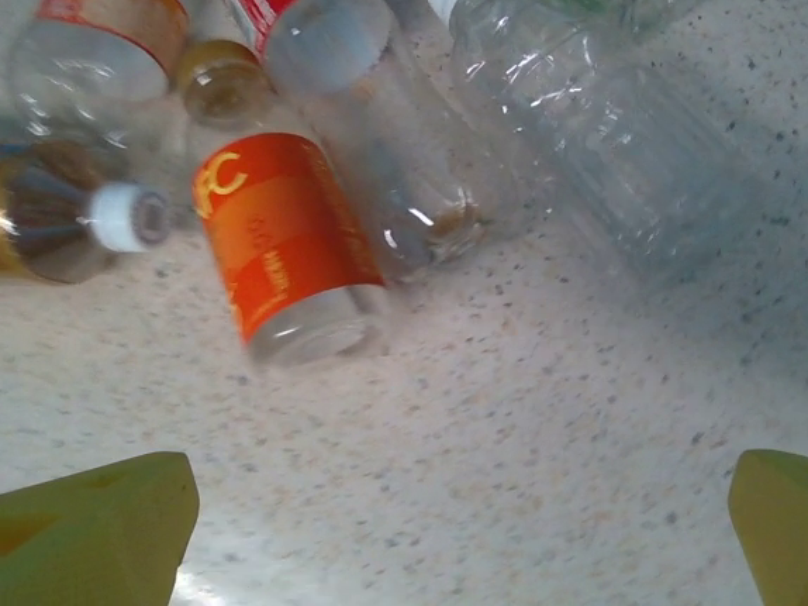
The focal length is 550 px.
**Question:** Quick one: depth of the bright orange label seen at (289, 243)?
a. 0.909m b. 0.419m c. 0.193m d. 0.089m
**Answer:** c

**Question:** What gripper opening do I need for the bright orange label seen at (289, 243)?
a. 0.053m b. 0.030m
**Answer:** a

